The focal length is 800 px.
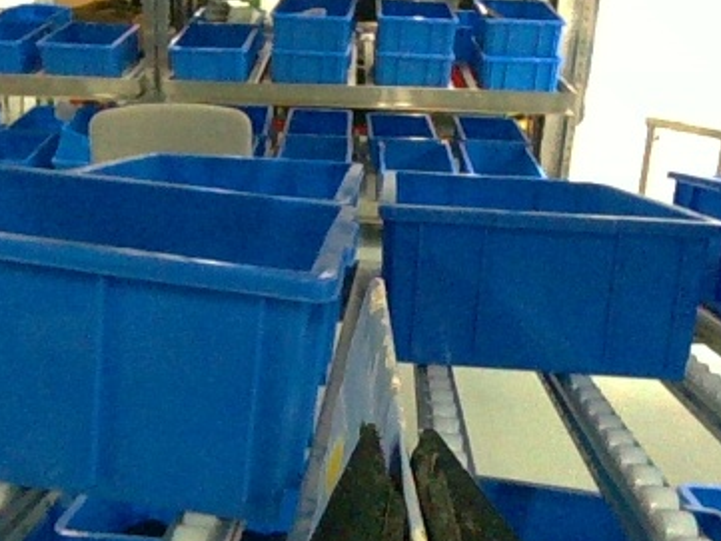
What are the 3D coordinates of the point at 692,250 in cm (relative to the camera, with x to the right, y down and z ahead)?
(33.0, -2.0, 81.1)

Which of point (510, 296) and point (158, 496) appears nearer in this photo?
point (158, 496)

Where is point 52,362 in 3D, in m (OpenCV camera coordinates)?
(-0.188, 0.056, 0.487)

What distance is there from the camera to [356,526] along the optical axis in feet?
0.255

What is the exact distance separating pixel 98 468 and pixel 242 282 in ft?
0.527

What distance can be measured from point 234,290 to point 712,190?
82.3cm

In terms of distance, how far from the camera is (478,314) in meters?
0.826

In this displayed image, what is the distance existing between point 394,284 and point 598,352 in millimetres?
222

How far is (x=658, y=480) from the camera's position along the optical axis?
0.621m

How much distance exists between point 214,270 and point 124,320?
69 mm

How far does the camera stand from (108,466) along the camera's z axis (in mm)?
499

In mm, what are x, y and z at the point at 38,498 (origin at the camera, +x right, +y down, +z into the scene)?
(-227, 161, 560)

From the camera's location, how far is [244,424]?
0.486m

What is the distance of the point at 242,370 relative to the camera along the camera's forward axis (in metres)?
0.476

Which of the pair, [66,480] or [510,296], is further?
[510,296]

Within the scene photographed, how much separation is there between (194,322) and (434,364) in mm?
417

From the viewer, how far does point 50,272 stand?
0.470 meters

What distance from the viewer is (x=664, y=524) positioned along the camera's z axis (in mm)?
561

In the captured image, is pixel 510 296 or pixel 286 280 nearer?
pixel 286 280

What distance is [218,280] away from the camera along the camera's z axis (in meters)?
0.451

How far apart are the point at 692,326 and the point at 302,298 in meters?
0.535
